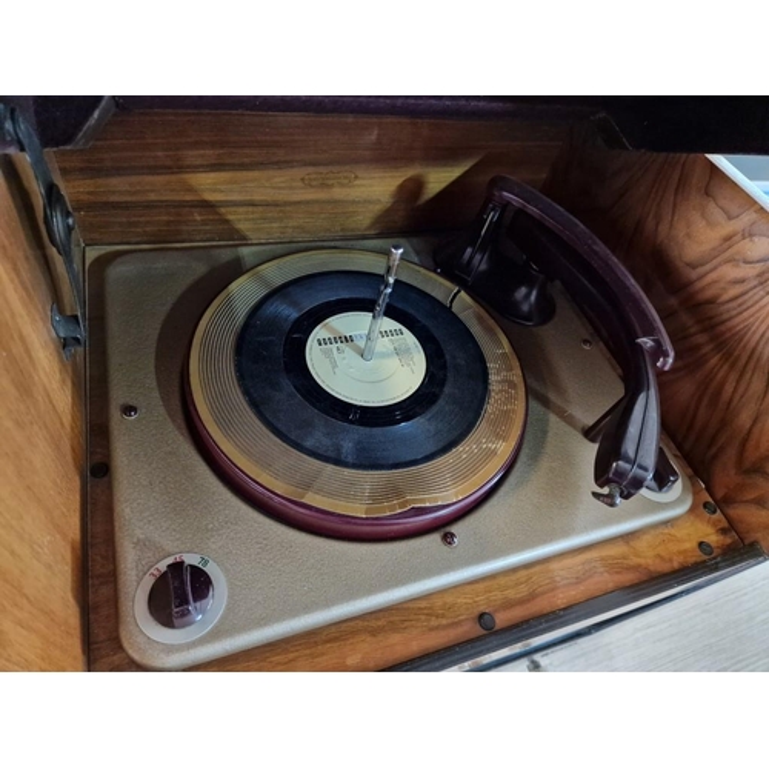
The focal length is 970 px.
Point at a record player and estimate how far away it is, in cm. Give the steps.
Position in the image: (372, 422)
Opposite edges: (114, 491), (668, 343)
Apparent size = sqrt((668 - 114)^2 + (491 - 343)^2) = 573 px
Actual size ≈ 38.6 cm
Depth = focal length * actual size / apparent size = 970 * 38.6 / 573 = 65.3 cm
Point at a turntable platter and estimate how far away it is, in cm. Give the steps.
Position in the image: (348, 403)
Opposite edges: (191, 354), (520, 440)
Apparent size = sqrt((520 - 191)^2 + (440 - 354)^2) = 340 px
Actual size ≈ 22.9 cm
Depth = focal length * actual size / apparent size = 970 * 22.9 / 340 = 65.3 cm
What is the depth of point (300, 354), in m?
0.669
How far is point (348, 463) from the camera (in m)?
0.620
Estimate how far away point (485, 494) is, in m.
0.648
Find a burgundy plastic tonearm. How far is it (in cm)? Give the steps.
Position in the image: (592, 294)
Opposite edges: (491, 180), (657, 476)
Apparent size = sqrt((657 - 491)^2 + (476 - 180)^2) = 339 px
Actual size ≈ 24.4 cm
Depth = focal length * actual size / apparent size = 970 * 24.4 / 339 = 69.8 cm
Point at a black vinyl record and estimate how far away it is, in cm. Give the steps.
Position in the image: (346, 419)
Opposite edges: (236, 345), (482, 406)
Apparent size = sqrt((482 - 236)^2 + (406 - 345)^2) = 253 px
Actual size ≈ 17.2 cm
Depth = focal length * actual size / apparent size = 970 * 17.2 / 253 = 65.9 cm
